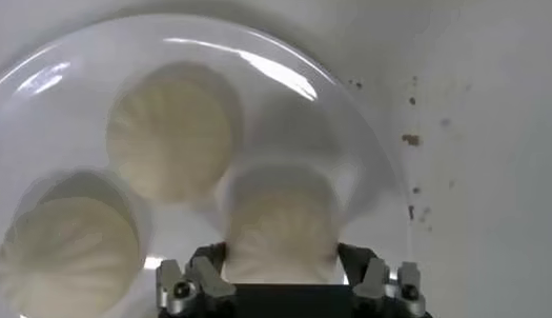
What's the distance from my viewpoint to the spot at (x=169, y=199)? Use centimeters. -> about 21.8 centimeters
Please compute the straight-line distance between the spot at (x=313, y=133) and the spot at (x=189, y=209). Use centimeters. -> about 10.3 centimeters
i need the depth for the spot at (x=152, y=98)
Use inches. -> about 8.4 inches
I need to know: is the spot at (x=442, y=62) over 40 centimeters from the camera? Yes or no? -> no
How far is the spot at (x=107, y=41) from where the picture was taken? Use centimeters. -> about 21.8 centimeters
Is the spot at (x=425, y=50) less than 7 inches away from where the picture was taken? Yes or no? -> no
